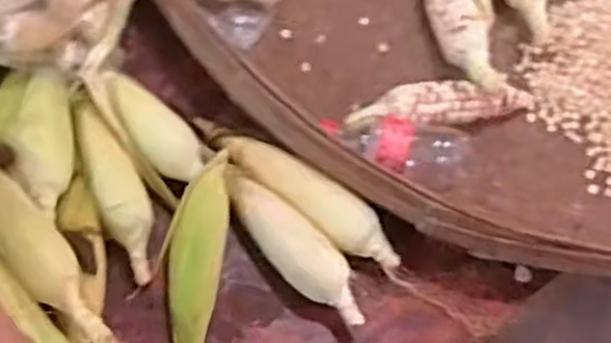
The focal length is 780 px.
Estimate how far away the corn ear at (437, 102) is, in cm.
86.9
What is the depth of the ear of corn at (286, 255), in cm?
81.1
